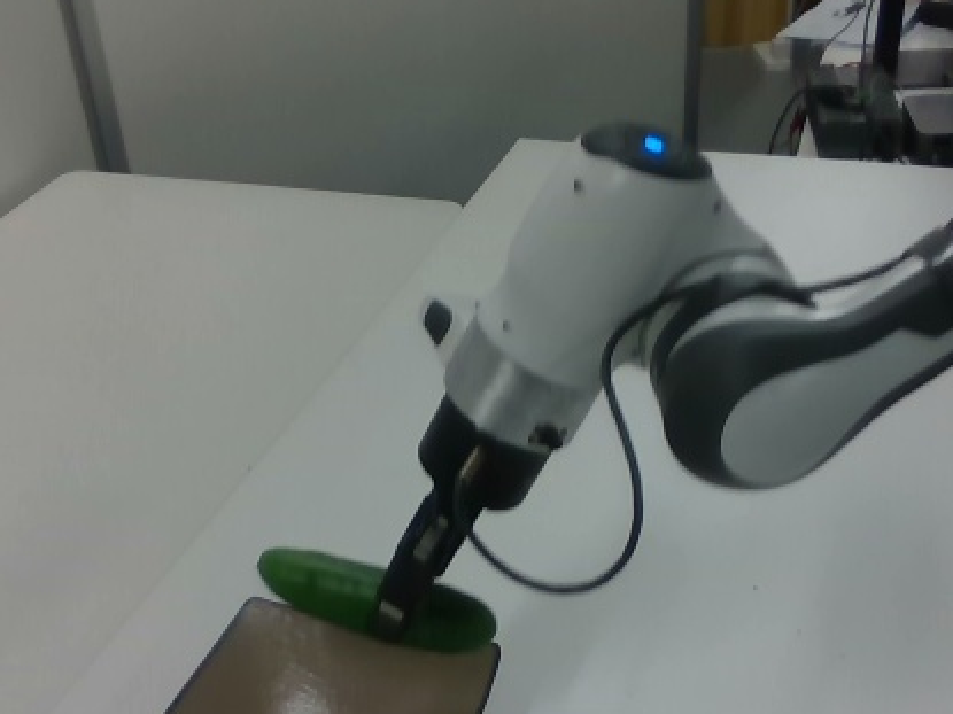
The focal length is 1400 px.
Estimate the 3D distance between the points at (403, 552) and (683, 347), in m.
0.21
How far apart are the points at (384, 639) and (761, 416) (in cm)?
31.1
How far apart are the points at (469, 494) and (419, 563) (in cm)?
5.1
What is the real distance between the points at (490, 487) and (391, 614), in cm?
11.9
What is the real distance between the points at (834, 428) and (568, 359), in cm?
14.9
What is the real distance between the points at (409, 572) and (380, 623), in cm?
7.3
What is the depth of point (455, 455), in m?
0.83
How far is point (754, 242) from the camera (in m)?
0.78
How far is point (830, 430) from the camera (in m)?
0.72
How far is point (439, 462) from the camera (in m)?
0.84
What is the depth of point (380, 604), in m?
0.91
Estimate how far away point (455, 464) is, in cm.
83.2
